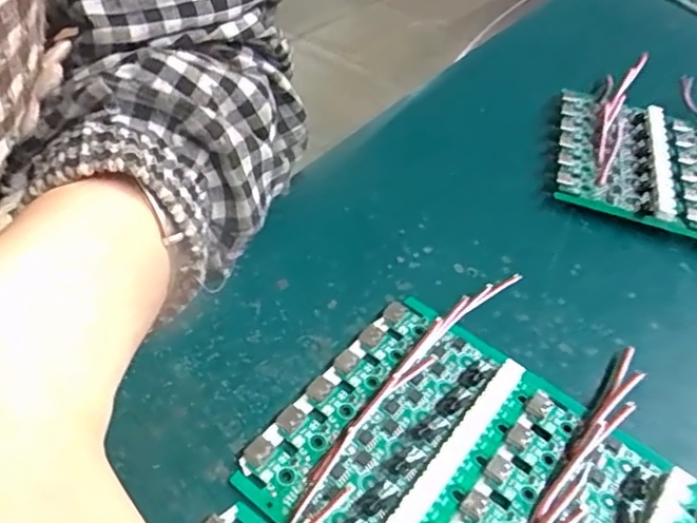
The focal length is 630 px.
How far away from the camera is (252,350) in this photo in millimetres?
235

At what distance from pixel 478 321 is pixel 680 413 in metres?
0.08

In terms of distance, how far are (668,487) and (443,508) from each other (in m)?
0.07

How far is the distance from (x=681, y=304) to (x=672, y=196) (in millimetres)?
66

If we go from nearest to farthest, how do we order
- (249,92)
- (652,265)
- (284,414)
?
(284,414)
(249,92)
(652,265)

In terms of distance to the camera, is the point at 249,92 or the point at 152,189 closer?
the point at 152,189

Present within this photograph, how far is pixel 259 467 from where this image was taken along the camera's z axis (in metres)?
0.20

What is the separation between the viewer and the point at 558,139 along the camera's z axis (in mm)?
353

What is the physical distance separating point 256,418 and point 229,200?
8.1 centimetres

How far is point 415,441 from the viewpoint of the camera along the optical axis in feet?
0.70

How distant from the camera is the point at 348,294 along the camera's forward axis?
263 millimetres

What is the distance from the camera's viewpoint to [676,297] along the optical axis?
28.0 cm

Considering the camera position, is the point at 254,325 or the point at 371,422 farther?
the point at 254,325

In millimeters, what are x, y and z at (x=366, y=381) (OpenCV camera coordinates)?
(6, 44, 232)

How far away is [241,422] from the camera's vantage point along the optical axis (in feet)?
0.71

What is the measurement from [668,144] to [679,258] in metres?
0.08

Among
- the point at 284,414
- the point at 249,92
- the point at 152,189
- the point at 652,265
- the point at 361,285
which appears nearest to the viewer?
the point at 152,189

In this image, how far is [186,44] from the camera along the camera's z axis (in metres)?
0.24

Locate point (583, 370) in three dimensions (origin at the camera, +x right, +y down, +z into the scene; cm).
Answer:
(9.1, 4.3, 25.1)

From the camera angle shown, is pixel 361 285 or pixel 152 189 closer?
pixel 152 189

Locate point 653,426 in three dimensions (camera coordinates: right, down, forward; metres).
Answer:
(0.111, 0.061, 0.237)

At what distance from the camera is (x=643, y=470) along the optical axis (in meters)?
0.22

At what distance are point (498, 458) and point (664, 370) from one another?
0.09 meters
